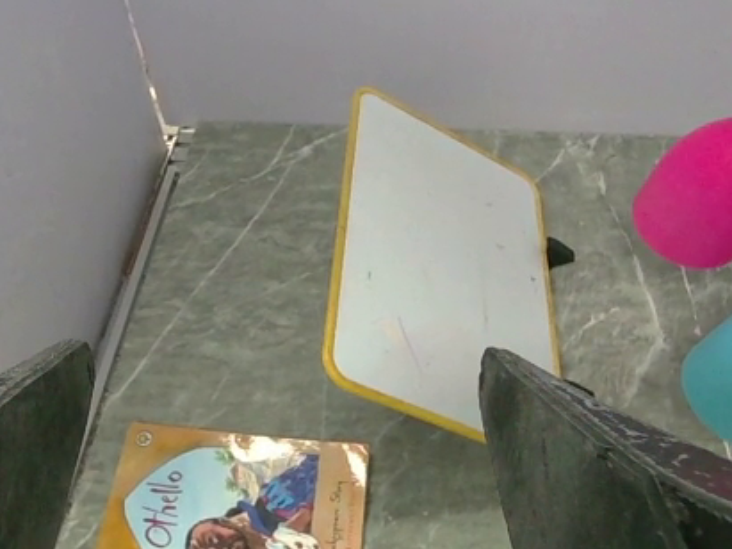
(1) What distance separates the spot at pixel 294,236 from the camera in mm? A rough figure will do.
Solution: About 692mm.
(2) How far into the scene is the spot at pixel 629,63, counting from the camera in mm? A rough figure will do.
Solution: It's 714mm away.
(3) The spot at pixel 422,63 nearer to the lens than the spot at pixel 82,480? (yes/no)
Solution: no
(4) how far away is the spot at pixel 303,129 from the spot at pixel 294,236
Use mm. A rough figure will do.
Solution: That's roughly 158mm.
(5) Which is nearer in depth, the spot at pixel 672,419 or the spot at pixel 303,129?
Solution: It's the spot at pixel 672,419.
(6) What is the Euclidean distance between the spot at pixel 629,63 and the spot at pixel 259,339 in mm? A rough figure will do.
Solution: About 453mm.
